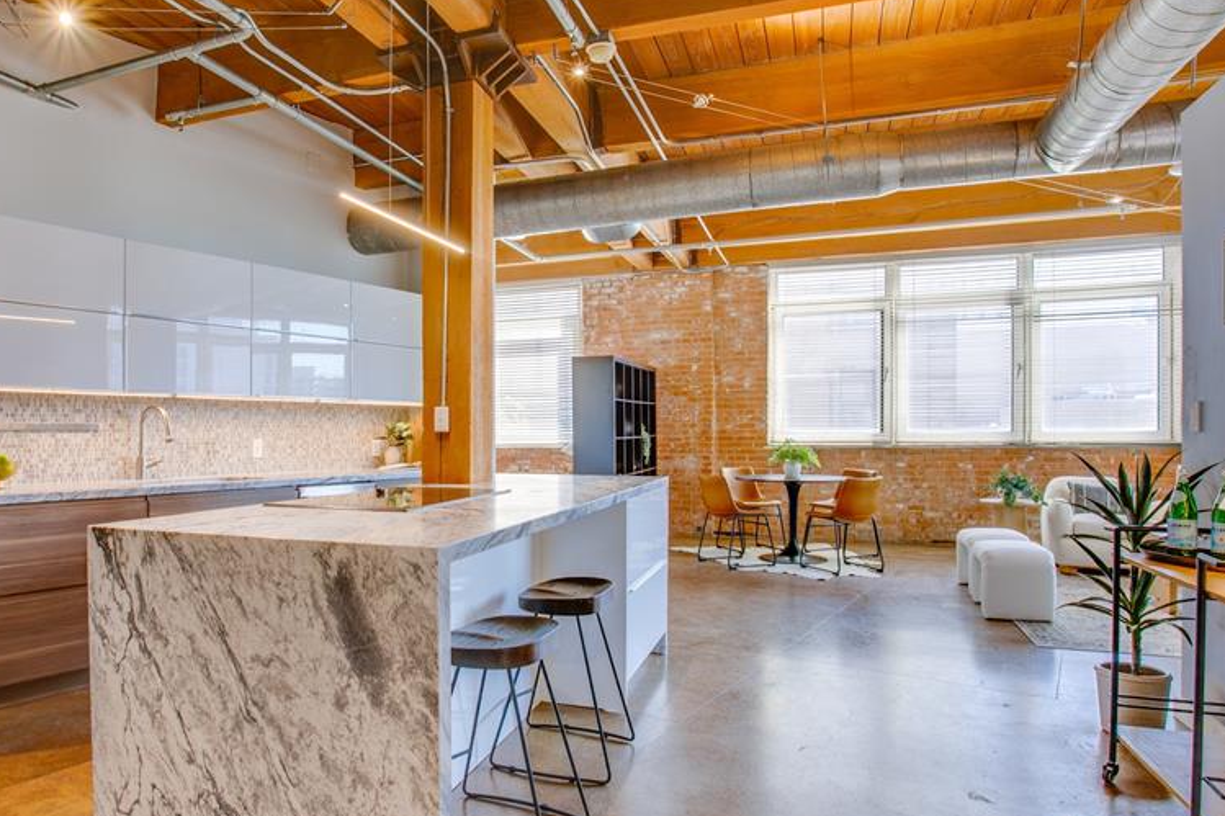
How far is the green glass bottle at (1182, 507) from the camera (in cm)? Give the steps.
Edge pixels: (1183, 473), (1181, 549)
Actual span ~ 25.3 cm
Span in the image = sqrt((1183 - 1181)**2 + (549 - 473)**2) = 76 px
Focal length ~ 820 px
Depth = focal length * actual span / span in the image = 820 * 25.3 / 76 = 273.0 cm
